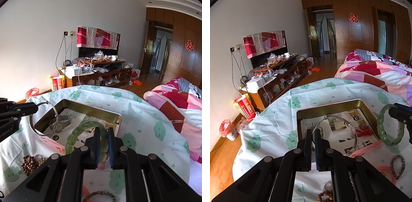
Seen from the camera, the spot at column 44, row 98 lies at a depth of thirty-five centimetres.
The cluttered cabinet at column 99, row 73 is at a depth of one hundred forty-four centimetres.
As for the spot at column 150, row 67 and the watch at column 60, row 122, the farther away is the spot at column 150, row 67.
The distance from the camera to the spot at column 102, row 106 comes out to thirty-six centimetres.
